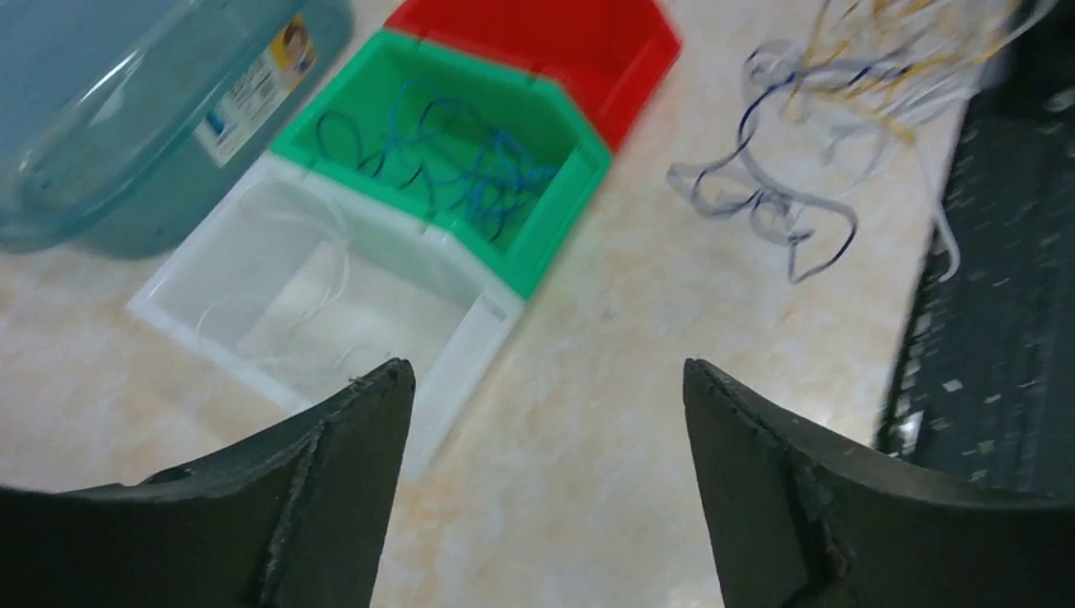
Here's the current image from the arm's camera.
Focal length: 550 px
Q1. The red plastic bin at (598,44) is where the labelled teal container at (155,88) has to end up. Which way does it move, left or right?
A1. right

Q2. To get to the green plastic bin at (520,101), must the labelled teal container at (155,88) move right or left in the picture?
A2. right

